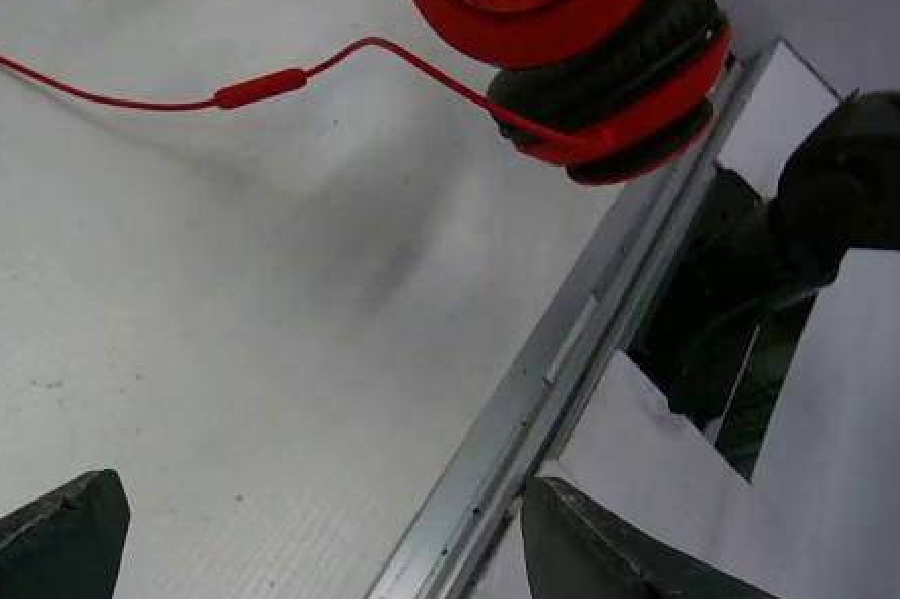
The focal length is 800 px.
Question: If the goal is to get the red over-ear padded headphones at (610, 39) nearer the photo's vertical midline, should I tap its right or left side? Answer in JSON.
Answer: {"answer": "right"}

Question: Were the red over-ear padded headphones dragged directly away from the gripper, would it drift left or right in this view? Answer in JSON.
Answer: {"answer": "right"}

